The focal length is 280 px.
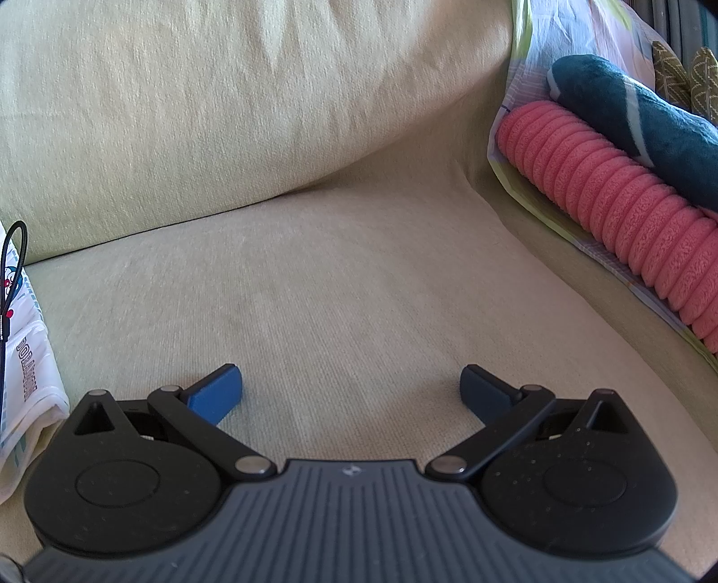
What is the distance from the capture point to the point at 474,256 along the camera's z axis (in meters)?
0.22

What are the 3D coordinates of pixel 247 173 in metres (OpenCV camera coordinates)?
(-0.105, -0.122, 0.229)

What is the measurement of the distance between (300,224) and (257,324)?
11.8cm

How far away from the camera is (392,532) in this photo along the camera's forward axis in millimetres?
37

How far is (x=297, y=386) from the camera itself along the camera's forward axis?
0.396 ft

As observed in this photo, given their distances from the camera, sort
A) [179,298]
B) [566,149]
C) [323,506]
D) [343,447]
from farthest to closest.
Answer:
[566,149] > [179,298] > [343,447] > [323,506]

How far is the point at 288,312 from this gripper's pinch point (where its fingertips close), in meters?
0.06

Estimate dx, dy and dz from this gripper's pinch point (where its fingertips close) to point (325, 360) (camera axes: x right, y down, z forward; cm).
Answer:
(-1.7, -0.8, 0.3)

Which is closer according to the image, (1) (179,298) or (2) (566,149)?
(1) (179,298)

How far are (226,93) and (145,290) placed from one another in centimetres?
18.2

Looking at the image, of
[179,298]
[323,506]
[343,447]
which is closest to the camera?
[323,506]

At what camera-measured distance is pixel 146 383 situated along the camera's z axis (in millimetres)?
108

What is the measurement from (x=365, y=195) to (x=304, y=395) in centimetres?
23.8

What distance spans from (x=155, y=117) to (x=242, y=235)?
150 mm

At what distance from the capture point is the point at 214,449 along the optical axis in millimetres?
55

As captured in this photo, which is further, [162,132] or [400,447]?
[162,132]

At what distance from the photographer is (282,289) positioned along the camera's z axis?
16.7cm

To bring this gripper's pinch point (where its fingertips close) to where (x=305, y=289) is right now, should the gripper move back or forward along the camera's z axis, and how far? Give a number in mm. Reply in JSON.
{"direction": "forward", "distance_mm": 40}

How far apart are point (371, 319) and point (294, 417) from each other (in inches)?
2.75

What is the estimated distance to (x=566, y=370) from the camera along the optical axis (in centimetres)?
13.5

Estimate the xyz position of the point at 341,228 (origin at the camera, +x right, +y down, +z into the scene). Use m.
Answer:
(-0.014, -0.062, 0.230)

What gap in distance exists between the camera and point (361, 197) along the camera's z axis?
0.28m

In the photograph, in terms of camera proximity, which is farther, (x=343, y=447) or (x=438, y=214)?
(x=438, y=214)

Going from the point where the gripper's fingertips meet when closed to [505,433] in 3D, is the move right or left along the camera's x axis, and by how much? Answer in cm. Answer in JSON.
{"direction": "right", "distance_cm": 3.8}

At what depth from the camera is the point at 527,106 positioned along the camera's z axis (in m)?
0.25

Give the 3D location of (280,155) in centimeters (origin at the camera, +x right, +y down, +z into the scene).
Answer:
(-7.3, -13.9, 22.9)

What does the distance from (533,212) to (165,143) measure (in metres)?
0.43
